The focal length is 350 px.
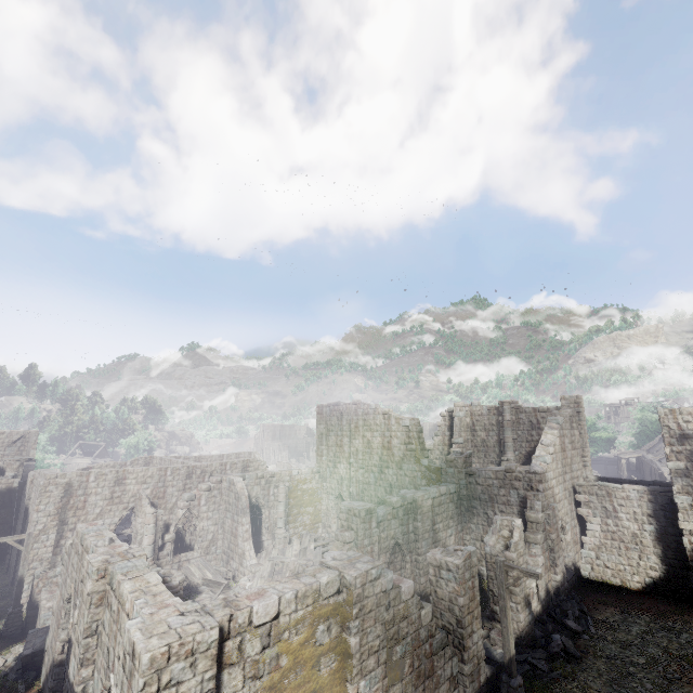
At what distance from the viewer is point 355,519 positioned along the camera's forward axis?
16.0 metres

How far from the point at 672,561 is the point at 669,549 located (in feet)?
1.95

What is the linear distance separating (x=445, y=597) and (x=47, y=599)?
2028 centimetres

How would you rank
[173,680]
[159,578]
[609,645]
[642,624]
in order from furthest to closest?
[642,624]
[609,645]
[159,578]
[173,680]

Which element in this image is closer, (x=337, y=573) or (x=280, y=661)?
(x=280, y=661)

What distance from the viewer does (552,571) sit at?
728 inches

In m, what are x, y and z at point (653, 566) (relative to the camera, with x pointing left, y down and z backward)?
(-17.70, 12.71, -19.98)

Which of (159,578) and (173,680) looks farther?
(159,578)

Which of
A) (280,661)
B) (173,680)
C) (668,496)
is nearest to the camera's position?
(173,680)

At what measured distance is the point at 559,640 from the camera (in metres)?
14.9

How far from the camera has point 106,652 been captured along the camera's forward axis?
8.41 meters

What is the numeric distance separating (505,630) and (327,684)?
739cm

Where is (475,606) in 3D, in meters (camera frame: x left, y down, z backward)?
(-4.67, 9.39, -12.50)

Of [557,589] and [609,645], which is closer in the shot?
[609,645]

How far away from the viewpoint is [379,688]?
8.83 metres

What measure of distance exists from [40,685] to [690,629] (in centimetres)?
2831

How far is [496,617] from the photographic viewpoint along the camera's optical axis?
15297mm

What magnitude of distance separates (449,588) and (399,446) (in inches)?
593

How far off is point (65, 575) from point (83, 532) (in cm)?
312

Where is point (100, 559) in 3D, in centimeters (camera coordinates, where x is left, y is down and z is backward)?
(695, 601, -978)

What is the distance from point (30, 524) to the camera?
70.1 feet

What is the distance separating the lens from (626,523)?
21109 mm

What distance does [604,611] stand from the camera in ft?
58.9
